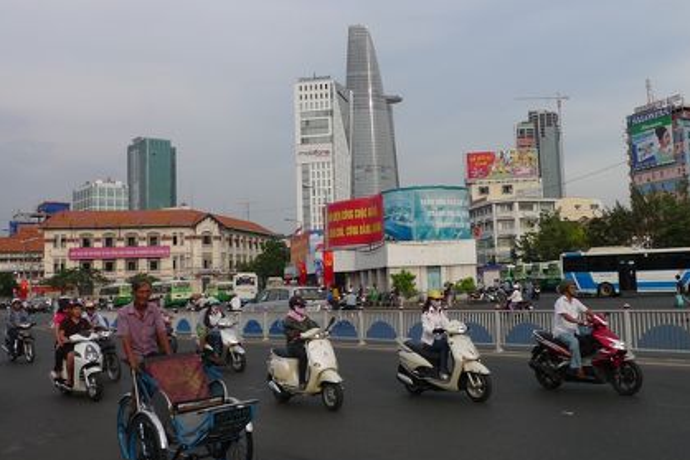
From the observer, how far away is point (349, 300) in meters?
39.3

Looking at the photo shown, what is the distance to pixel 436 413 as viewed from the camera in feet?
29.8

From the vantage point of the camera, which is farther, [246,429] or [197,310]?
[197,310]

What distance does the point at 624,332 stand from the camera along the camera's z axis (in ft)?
44.1

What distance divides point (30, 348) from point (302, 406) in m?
11.3

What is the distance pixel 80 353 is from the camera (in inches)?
477

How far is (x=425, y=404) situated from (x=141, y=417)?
4748 millimetres

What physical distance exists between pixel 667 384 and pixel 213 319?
358 inches

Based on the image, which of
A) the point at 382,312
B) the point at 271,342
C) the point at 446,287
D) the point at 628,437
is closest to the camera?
the point at 628,437

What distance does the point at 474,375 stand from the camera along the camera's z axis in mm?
9858

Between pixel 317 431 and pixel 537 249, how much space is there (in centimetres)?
6244

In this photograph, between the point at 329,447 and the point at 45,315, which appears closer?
the point at 329,447

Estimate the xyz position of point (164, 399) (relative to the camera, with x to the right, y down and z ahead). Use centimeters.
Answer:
(-140, 133, 592)

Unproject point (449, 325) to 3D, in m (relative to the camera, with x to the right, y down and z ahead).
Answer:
(1.49, 1.35, 10.28)

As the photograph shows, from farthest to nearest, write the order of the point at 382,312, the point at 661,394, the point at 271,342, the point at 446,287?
the point at 446,287, the point at 271,342, the point at 382,312, the point at 661,394

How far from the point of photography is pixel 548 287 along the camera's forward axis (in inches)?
1983

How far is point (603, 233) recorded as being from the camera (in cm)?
5506

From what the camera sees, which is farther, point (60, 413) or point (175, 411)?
point (60, 413)

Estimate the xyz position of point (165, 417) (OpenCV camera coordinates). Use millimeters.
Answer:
(-1385, 1470, 5932)

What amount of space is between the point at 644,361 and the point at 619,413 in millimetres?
4953

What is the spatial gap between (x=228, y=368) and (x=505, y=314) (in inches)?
237

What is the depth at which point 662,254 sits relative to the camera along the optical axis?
39.9 m

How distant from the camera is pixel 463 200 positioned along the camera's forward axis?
49.1 m
